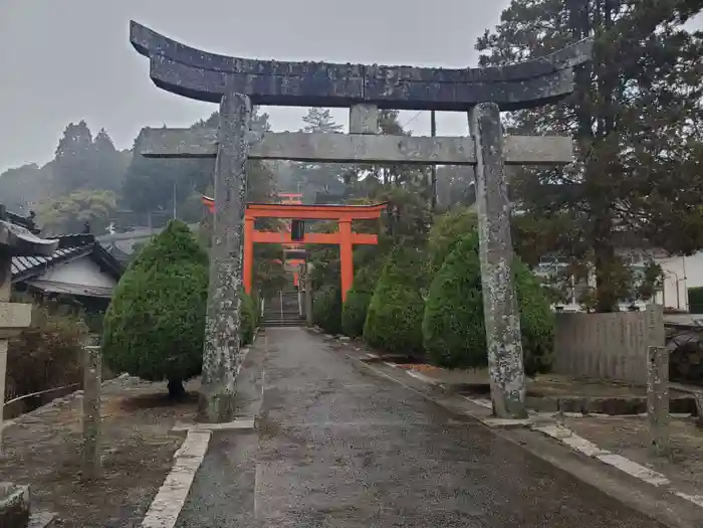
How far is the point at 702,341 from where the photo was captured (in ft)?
42.3

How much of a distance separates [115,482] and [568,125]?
45.7 feet

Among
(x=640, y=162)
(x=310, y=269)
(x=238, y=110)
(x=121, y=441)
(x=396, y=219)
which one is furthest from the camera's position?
(x=310, y=269)

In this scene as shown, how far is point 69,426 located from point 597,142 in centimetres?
1203

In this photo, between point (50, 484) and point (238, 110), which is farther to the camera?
point (238, 110)

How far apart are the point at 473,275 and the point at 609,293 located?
173 inches

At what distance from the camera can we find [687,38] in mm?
14469

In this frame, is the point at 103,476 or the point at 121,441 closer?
the point at 103,476

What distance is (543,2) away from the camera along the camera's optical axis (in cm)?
1714

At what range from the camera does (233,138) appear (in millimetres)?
10133

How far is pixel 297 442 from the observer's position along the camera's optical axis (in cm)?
859

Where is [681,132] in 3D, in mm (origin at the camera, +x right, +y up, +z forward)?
(7117, 2838, 14344)

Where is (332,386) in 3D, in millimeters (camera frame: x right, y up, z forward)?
(-412, -2715, 14734)

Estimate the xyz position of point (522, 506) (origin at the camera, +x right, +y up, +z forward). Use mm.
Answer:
(1488, -2103, 5777)

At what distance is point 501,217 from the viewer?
1034 cm

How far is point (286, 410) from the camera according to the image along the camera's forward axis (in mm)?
11305

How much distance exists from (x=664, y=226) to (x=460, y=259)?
4704mm

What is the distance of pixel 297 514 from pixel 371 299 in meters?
19.0

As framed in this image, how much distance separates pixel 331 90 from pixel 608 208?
7.85 metres

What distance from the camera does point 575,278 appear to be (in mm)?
15648

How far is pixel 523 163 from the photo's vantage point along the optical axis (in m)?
10.8

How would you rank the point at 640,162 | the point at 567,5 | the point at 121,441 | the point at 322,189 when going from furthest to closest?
1. the point at 322,189
2. the point at 567,5
3. the point at 640,162
4. the point at 121,441

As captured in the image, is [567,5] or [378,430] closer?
[378,430]
